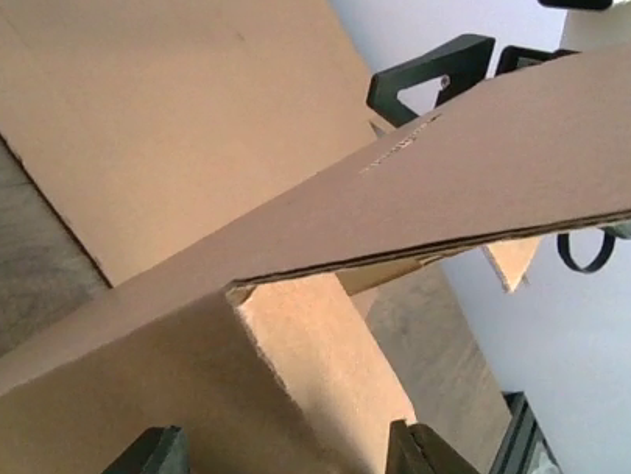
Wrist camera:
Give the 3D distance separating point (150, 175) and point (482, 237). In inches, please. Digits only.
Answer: 16
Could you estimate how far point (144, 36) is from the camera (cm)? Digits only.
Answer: 50
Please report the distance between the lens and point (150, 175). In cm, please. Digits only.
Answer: 45
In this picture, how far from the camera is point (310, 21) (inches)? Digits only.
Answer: 30
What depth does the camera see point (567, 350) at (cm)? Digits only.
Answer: 82
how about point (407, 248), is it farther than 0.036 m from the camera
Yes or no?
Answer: Yes
